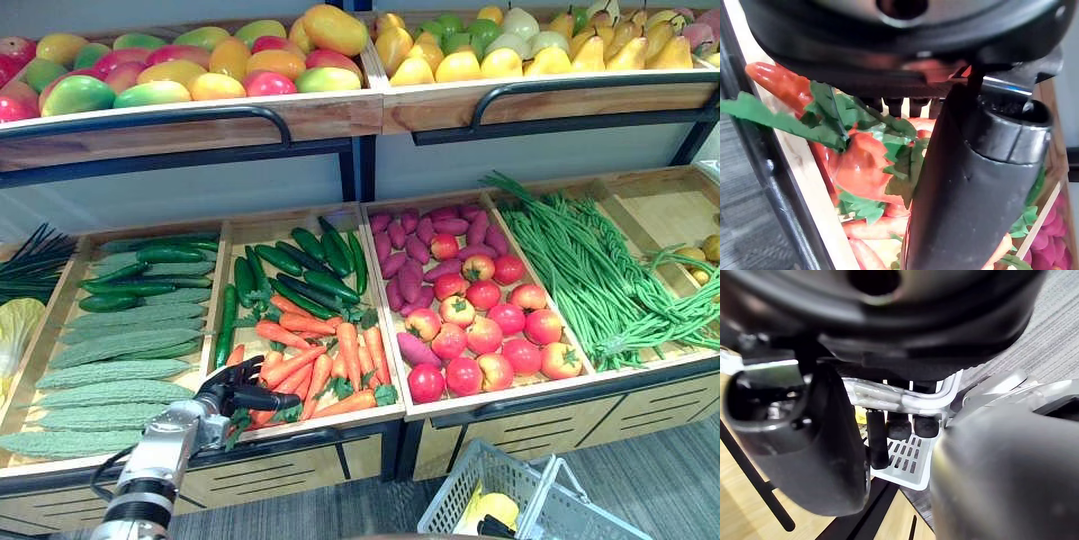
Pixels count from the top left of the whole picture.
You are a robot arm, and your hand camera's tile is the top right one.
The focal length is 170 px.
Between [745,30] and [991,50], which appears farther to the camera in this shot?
[745,30]

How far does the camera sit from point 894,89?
0.211 feet

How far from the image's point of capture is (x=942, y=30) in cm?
3.8

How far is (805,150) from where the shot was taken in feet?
0.357

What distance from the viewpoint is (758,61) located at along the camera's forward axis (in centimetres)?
9.6

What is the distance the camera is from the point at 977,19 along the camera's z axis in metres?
0.037

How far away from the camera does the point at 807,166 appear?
112mm

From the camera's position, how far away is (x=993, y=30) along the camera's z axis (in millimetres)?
38

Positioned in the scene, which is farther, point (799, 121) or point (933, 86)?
point (799, 121)

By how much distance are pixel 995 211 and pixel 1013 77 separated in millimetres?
39

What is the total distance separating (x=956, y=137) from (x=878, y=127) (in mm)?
77

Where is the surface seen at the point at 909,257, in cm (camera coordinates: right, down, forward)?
(0.1, 5.2, 7.7)

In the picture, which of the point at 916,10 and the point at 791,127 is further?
the point at 791,127

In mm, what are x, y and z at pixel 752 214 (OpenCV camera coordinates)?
(-540, 247, 588)

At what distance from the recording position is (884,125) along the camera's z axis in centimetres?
11.9

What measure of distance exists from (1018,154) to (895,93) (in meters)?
0.049

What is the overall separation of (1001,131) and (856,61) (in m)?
0.042
